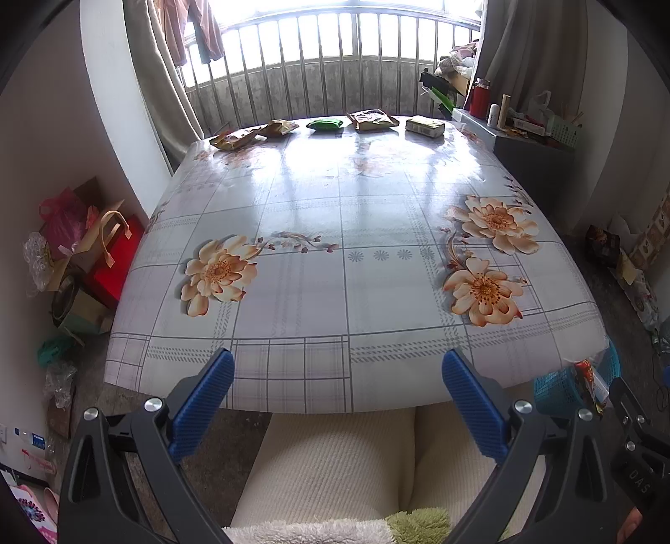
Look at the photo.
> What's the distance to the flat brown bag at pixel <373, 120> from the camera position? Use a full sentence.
The camera sees the flat brown bag at pixel <373, 120> at a depth of 48 cm.
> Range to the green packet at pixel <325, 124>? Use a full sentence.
The depth at the green packet at pixel <325, 124> is 48 cm.
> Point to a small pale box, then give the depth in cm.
<424, 127>, 45 cm
